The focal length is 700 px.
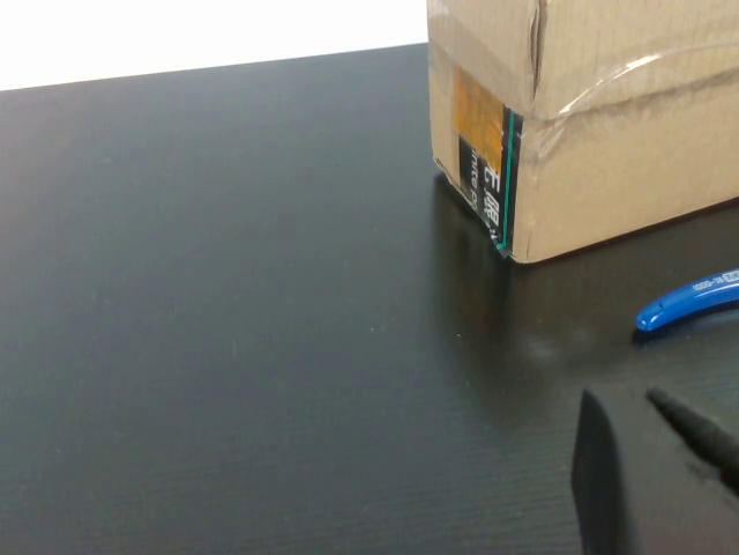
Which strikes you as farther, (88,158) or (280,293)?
(88,158)

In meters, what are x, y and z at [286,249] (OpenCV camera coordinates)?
(-0.041, -0.023, 0.363)

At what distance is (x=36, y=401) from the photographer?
0.297 m

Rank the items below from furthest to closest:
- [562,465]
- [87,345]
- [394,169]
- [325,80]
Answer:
[325,80]
[394,169]
[87,345]
[562,465]

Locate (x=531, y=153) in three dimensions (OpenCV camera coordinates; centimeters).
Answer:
(7.1, -6.0, 29.9)

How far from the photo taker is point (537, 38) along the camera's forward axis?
0.262 metres

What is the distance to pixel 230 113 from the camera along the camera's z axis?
48.5 centimetres

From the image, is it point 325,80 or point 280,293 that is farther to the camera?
point 325,80

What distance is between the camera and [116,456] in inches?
10.73

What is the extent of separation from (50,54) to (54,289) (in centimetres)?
28.4

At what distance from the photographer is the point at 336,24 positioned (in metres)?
0.545

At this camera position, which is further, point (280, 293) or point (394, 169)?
point (394, 169)

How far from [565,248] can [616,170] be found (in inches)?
1.68

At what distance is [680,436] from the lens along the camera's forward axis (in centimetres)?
9.2

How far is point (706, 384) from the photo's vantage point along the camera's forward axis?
27.6cm

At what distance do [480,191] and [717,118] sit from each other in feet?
0.360

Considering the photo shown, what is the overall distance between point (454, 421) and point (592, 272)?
111 mm

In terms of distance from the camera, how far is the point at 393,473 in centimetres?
25.7

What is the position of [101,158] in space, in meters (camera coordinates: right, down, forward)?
(-0.169, -0.086, 0.451)

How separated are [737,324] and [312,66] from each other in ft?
1.177

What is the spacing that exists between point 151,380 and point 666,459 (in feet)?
0.823

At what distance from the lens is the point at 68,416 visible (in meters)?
0.290

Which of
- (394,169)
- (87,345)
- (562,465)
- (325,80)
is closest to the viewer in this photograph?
(562,465)
